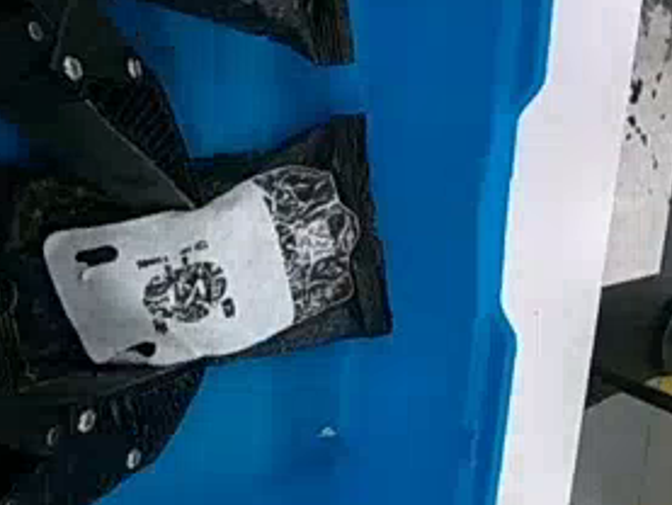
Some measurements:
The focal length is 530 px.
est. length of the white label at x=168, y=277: 0.067m
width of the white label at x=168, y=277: 0.046m
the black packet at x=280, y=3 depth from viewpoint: 0.160m
